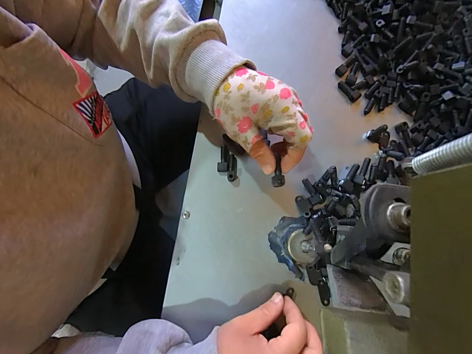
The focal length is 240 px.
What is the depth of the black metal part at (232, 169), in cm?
31.0
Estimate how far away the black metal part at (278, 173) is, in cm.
25.3
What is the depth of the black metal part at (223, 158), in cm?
31.5
